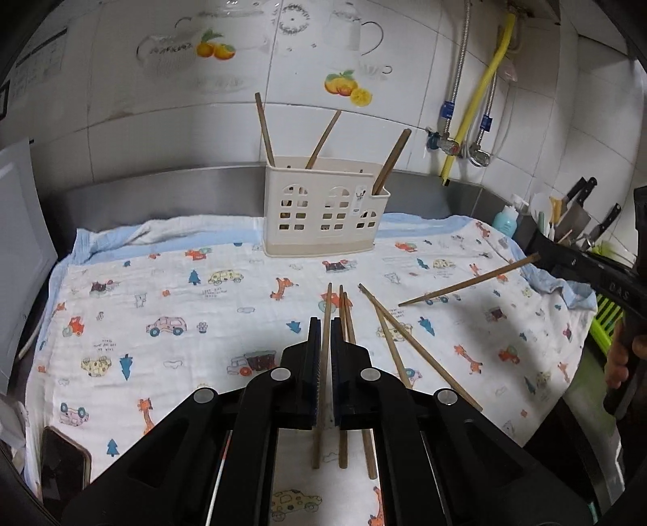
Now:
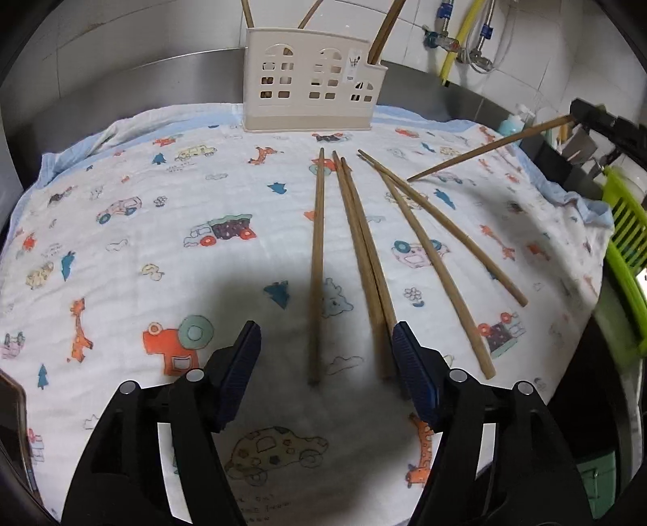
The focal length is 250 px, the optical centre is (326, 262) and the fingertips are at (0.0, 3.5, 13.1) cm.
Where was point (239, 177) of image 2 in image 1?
[264, 312]
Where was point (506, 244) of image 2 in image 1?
[476, 359]
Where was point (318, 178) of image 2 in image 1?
[325, 316]
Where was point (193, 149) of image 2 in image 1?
[223, 273]
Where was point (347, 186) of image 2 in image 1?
[346, 325]
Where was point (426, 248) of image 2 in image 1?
[401, 376]
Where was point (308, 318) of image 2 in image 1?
[314, 429]
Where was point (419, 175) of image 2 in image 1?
[408, 302]
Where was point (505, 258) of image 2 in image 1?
[471, 373]
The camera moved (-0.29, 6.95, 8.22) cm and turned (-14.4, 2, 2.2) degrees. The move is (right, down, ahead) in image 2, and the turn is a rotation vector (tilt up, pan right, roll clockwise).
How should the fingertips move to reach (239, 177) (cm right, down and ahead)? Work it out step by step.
Same point in image 1: (264, 312)
Lens distortion: too large to triangulate
Depth ≈ 21.6 cm
Right of the camera ≈ -8.2 cm
Down from the camera ≈ -8.0 cm
From the fingertips = (right, down, depth) − fingertips = (-8.2, -8.0, 21.6) − (0.0, 3.5, 13.1) = (-8.2, -11.5, 8.5) cm
Between the fingers? no
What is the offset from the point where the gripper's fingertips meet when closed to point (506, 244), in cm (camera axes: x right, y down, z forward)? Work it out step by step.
Same point in image 1: (476, 359)
Lens distortion: too large to triangulate
Depth ≈ 22.3 cm
Right of the camera ≈ 20.0 cm
Down from the camera ≈ -1.9 cm
From the fingertips = (right, down, depth) − fingertips = (20.0, -1.9, 22.3) − (0.0, 3.5, 13.1) = (20.0, -5.4, 9.2) cm
Between the fingers? no
